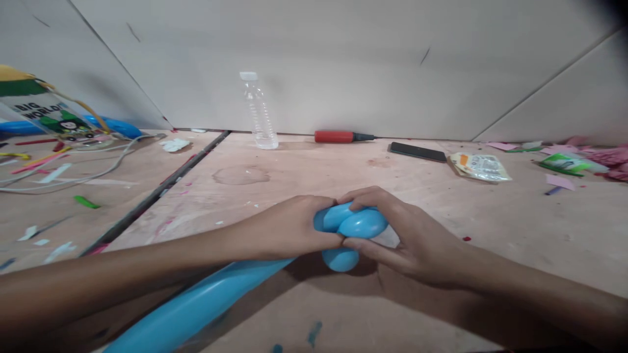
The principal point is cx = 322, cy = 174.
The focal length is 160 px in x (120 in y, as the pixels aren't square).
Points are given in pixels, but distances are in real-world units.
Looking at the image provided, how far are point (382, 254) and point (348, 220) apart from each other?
0.162ft

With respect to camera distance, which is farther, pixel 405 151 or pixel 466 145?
pixel 466 145

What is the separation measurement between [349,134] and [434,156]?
28.3 cm

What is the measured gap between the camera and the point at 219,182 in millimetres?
334

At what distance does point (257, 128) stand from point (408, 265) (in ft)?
1.515

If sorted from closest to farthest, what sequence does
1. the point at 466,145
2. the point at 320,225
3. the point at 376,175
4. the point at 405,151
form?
the point at 320,225 → the point at 376,175 → the point at 405,151 → the point at 466,145

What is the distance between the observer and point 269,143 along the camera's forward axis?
45.3 centimetres

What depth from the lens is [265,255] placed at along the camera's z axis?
13.8 cm

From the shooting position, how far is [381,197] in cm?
14.8

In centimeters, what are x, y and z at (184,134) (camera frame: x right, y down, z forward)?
(-43.3, -16.9, 50.0)

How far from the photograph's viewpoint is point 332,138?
50.4cm

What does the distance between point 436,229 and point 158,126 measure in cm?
77.6

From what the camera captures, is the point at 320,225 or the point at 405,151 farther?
the point at 405,151

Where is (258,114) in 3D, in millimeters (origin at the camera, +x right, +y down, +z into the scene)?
(-151, -190, 381)

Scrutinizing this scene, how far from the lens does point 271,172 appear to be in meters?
0.373

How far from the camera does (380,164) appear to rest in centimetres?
43.6

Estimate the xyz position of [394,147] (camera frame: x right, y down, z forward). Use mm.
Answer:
(240, -119, 525)

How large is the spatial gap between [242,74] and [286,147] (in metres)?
0.230

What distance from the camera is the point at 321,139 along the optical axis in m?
0.505

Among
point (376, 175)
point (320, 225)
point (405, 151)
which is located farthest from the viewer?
point (405, 151)

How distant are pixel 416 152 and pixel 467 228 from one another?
0.323m

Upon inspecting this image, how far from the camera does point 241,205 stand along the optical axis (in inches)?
11.28

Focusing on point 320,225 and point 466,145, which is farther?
point 466,145
